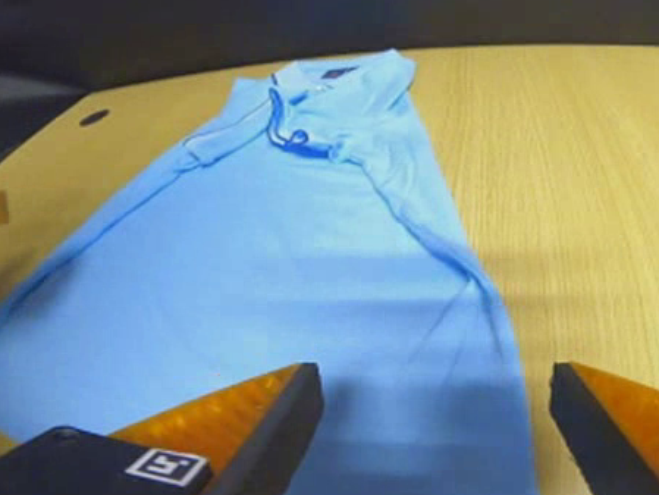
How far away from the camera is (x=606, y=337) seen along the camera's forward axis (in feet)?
0.73

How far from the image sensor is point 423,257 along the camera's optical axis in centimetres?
30.7

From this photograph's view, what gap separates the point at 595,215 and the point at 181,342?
11.99 inches

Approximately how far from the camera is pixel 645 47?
20.25 inches

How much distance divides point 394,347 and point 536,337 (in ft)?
0.26

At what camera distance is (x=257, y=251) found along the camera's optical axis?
352 millimetres

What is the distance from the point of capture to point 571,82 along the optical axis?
46.6 cm

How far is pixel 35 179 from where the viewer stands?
0.60m

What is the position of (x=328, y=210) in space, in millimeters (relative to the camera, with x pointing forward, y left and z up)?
(373, 1, 33)

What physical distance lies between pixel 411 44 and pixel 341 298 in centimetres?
48.5

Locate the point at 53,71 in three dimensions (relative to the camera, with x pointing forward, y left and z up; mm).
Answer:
(724, 550, 342)

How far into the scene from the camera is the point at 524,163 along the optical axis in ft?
1.19

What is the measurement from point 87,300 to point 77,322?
0.03 m

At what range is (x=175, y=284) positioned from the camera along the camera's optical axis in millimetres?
342

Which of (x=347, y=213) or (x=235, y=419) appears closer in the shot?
(x=235, y=419)

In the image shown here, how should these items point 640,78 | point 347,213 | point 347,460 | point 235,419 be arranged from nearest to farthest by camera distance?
point 235,419 < point 347,460 < point 347,213 < point 640,78

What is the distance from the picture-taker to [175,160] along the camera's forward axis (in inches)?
19.13

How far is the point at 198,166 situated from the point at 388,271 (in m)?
0.27

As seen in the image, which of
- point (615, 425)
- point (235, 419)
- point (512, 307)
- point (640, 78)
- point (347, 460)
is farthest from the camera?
point (640, 78)

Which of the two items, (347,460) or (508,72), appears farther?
(508,72)

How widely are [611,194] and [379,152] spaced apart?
0.21 meters

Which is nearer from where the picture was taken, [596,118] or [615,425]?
[615,425]

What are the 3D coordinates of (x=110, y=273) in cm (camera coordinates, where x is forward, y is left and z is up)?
(36.6, 18.6, -3.0)
